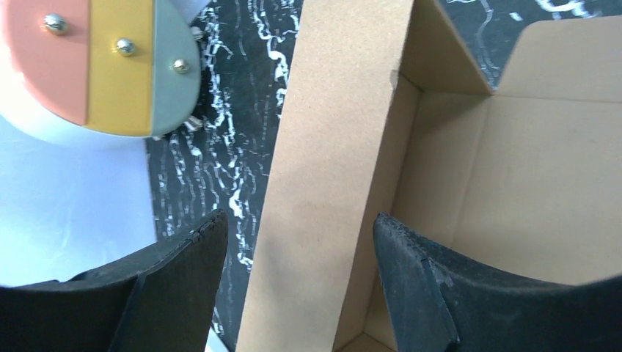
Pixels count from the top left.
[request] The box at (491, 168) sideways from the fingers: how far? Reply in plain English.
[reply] The horizontal offset in the image from the tool tip to the box is 6.1 in right.
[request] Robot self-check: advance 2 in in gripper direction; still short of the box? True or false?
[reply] true
